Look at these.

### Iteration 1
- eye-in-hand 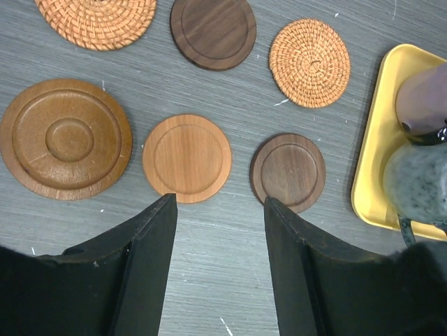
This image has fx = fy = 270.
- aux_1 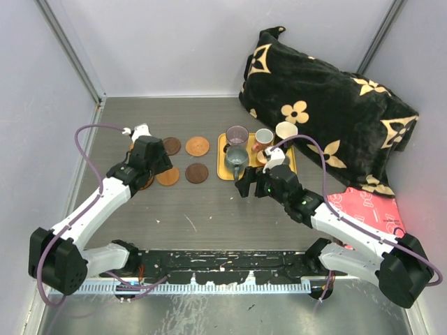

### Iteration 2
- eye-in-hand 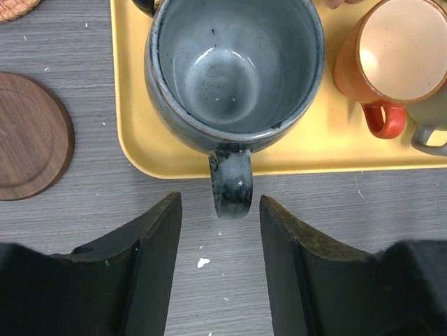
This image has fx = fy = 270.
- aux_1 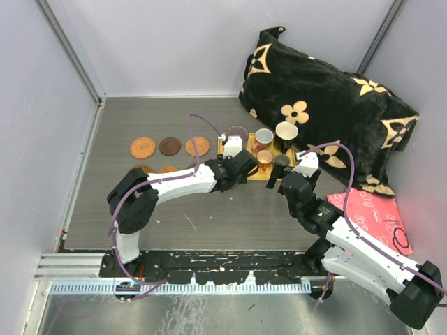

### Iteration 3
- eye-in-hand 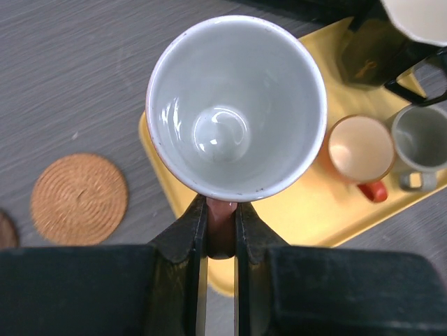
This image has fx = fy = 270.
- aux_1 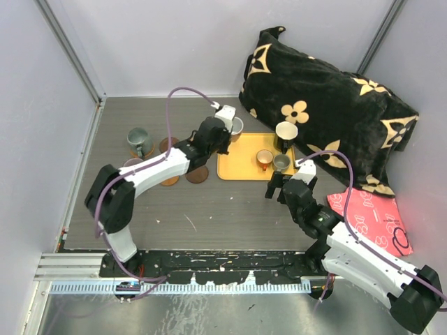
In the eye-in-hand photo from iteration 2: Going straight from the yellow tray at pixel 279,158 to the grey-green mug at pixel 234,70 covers seven centimetres.
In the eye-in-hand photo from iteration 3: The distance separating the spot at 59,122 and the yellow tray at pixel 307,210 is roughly twenty-nine centimetres.
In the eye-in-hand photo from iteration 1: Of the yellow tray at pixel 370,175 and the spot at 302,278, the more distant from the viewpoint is the yellow tray at pixel 370,175.
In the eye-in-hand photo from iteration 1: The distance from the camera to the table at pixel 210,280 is twenty-nine centimetres.
